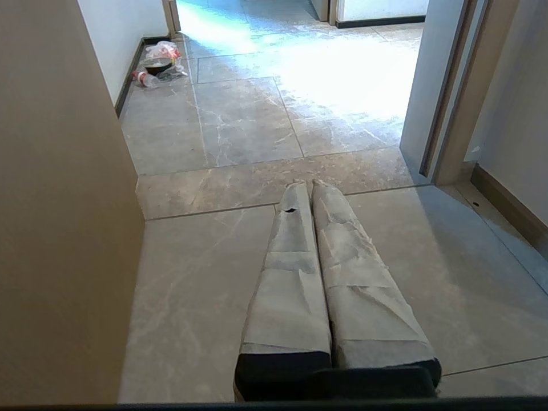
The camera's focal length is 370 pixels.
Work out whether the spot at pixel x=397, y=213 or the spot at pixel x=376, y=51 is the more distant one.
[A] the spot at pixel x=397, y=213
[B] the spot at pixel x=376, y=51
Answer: B
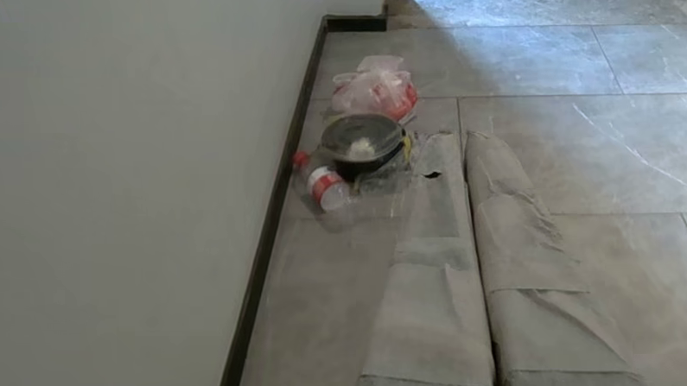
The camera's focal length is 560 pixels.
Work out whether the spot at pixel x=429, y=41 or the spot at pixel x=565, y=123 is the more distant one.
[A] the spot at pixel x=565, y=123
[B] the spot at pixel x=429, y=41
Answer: B
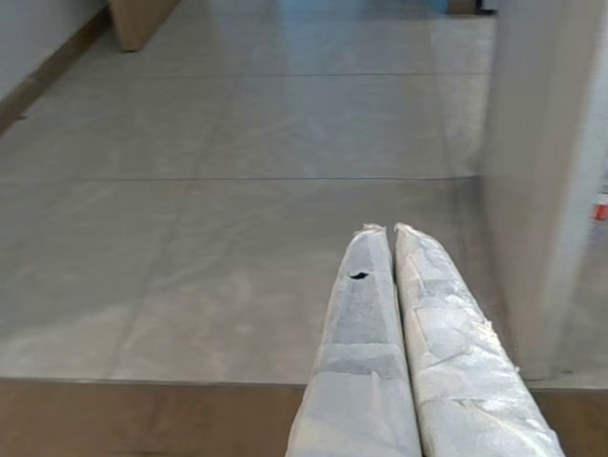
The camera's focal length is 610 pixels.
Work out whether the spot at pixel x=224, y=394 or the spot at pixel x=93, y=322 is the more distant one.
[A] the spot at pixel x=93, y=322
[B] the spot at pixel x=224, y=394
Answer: A
